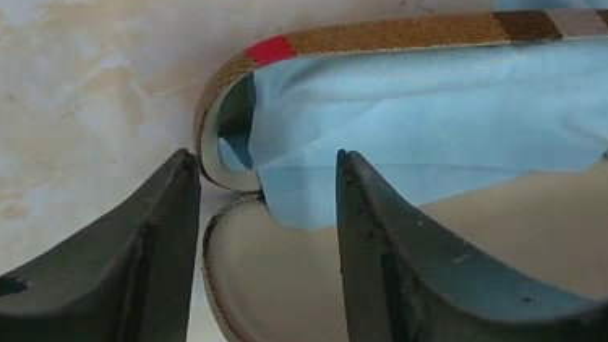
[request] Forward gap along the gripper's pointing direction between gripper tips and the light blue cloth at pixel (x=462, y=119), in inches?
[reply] The light blue cloth at pixel (x=462, y=119): 1.3 inches.
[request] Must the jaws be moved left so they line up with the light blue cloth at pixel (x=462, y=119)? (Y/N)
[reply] N
